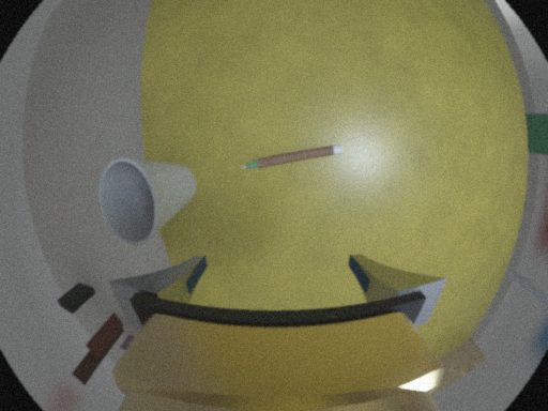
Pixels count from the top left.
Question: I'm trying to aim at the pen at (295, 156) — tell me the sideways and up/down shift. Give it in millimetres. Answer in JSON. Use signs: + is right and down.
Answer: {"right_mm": 19, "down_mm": -65}

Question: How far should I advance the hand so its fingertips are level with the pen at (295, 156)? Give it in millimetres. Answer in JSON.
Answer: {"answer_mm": 100}

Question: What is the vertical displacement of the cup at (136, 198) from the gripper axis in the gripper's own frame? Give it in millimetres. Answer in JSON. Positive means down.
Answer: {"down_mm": -28}

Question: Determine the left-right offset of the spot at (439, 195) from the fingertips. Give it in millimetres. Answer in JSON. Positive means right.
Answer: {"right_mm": 236}

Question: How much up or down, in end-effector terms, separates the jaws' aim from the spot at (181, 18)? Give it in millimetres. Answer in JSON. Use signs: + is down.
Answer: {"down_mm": -281}

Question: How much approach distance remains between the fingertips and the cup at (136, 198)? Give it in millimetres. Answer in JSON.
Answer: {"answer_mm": 67}

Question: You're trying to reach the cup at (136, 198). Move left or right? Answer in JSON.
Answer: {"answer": "left"}

